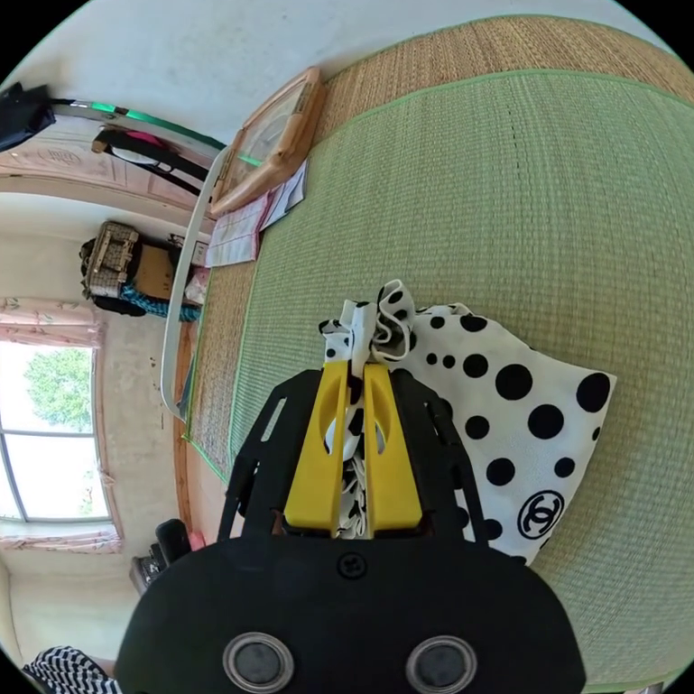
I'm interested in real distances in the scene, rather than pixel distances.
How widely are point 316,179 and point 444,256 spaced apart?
12.84 inches

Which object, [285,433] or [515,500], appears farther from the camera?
[515,500]

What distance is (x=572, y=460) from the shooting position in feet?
0.45

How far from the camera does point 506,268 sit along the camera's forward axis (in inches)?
8.20

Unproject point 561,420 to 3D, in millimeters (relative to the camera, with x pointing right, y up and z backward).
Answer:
(168, -53, -148)

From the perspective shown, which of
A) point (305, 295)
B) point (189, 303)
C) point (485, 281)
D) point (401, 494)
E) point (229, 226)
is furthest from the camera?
point (189, 303)

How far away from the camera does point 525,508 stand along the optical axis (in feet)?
0.49

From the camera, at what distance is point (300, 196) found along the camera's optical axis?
1.449ft

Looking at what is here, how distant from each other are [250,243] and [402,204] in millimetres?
380

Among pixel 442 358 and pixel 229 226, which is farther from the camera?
pixel 229 226

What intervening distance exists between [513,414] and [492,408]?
0.02 metres

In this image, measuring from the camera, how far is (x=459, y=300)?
23.8 centimetres

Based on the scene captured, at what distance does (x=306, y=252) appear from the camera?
0.41 meters

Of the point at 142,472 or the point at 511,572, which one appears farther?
the point at 142,472

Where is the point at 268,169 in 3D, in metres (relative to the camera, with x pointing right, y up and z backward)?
(-0.164, 0.373, -0.446)

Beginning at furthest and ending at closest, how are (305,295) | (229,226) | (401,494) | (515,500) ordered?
1. (229,226)
2. (305,295)
3. (515,500)
4. (401,494)

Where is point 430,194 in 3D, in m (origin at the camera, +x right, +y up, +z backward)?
(0.100, 0.187, -0.270)

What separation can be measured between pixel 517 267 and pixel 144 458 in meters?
3.62

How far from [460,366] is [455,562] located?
18.5 centimetres

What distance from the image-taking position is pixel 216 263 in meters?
0.67

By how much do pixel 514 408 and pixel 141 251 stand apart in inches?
96.25

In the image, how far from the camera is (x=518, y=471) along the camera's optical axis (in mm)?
164

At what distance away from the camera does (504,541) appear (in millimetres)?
149
